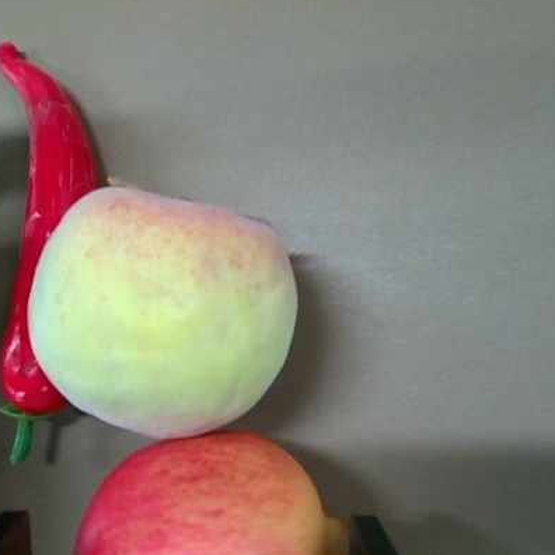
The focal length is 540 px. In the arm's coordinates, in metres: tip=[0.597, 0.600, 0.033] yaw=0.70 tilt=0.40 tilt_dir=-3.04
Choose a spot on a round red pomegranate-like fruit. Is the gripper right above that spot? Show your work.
Round red pomegranate-like fruit: pixel (206, 552)
Spot straight below the gripper: (194, 526)
Error right in the picture ≈ 0.015 m
Error up in the picture ≈ 0.001 m
Picture right, in the arm's axes = (cos(yaw), sin(yaw)) = (cos(0.70), sin(0.70)) = (0.765, 0.644)
Picture up, in the arm's axes = (-sin(yaw), cos(yaw)) = (-0.644, 0.765)
Move = error right × picture right + error up × picture up = 0.015 × (0.765, 0.644) + 0.001 × (-0.644, 0.765) = (0.011, 0.010) m
Target = tip + move = (0.597, 0.600) + (0.011, 0.010) = (0.608, 0.610) m
Length of the move = √(0.011² + 0.010²) = 0.015 m
Lined up (within 0.02 m)? 0.015 < 0.02, so yes
